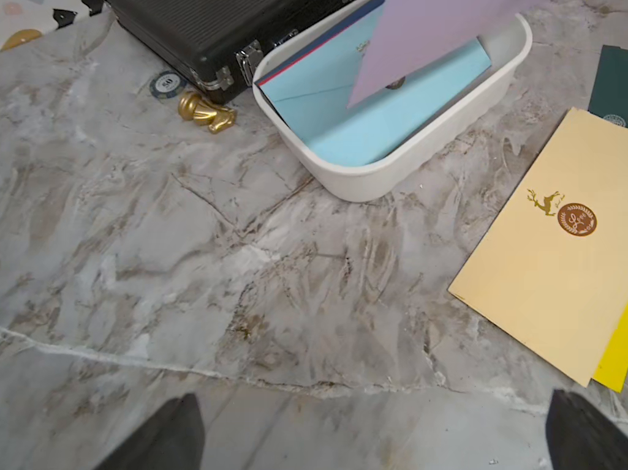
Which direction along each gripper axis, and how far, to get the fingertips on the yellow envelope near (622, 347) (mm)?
right by 177, down by 143 and forward by 150
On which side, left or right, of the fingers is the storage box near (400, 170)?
right
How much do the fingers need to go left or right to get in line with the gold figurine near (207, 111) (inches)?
left by 6
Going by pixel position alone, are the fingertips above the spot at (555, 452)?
yes
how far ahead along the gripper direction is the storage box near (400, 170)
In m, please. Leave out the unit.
0.24
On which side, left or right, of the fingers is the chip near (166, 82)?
left
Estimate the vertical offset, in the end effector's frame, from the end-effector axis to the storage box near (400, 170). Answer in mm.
down by 56
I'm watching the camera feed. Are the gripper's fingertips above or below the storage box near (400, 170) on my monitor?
below
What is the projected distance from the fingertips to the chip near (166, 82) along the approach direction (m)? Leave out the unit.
0.38
